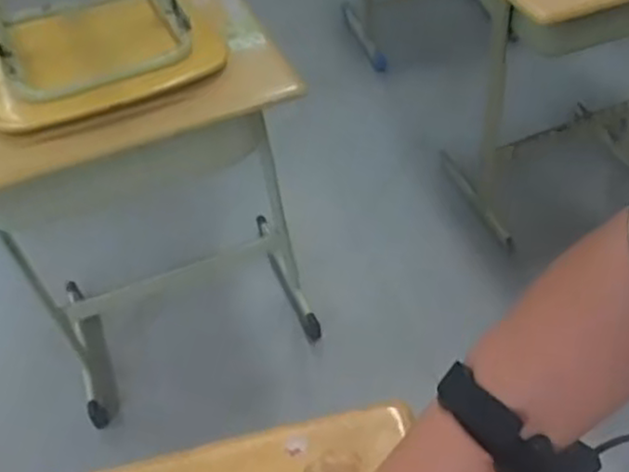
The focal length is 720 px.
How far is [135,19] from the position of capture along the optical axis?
133.5 centimetres

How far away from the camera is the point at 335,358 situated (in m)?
1.862

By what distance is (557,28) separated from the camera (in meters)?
1.417

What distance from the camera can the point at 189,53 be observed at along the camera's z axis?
1256 millimetres

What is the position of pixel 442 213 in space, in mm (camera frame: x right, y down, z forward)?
(386, -68, 2109)

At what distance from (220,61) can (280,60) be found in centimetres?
12.1

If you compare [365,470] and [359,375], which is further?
[359,375]

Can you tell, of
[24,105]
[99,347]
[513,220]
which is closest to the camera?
[24,105]

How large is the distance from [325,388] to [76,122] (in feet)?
3.324

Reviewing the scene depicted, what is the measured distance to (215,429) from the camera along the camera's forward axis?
1.867 meters

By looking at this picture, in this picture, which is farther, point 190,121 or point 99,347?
point 99,347

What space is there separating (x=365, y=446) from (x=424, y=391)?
1.159 m

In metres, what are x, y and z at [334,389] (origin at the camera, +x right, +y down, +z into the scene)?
(0.058, 0.400, 1.884)

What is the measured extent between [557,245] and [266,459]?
1.514m

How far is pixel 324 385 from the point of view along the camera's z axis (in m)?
1.884

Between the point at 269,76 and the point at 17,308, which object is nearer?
the point at 269,76

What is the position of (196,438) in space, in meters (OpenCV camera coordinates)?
(-0.289, 0.506, 1.860)

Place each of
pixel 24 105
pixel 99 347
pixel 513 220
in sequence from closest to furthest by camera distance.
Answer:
pixel 24 105 < pixel 99 347 < pixel 513 220

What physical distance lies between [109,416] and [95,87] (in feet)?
2.930

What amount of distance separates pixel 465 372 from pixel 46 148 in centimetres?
93.0

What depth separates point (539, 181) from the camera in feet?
6.345

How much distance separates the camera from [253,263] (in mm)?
1824

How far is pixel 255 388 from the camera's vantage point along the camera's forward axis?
1.873 meters
